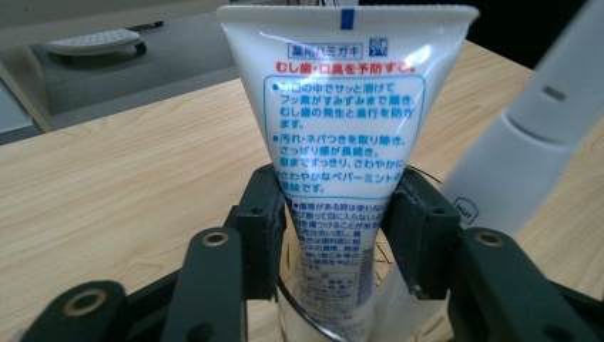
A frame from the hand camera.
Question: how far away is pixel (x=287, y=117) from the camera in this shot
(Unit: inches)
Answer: 3.1 in

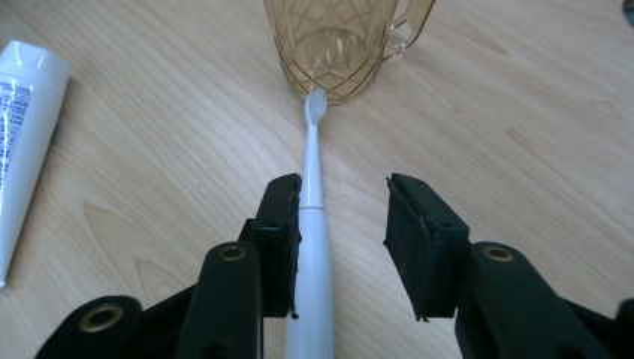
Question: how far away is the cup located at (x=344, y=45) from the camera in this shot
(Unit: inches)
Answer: 7.0 in

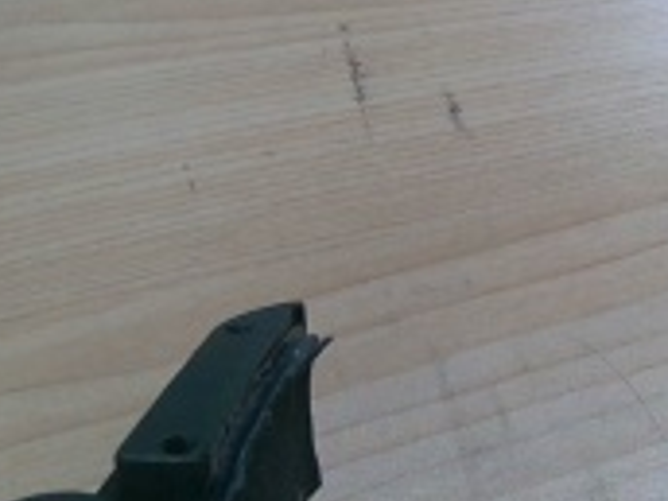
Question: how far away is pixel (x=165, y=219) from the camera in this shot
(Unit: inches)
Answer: 7.7 in

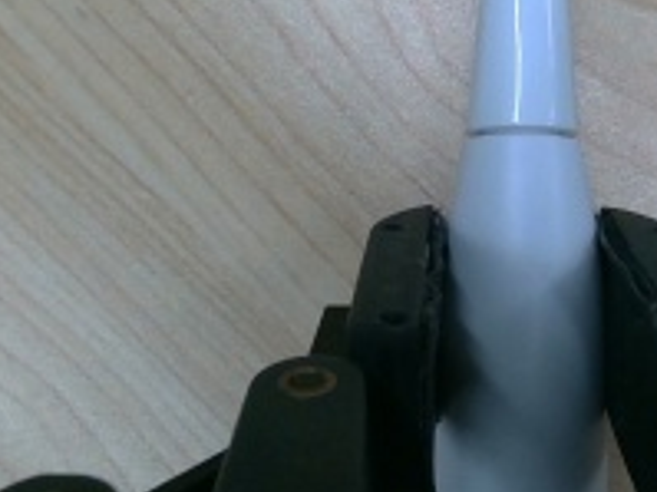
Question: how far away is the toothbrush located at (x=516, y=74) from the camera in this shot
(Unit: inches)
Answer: 3.2 in

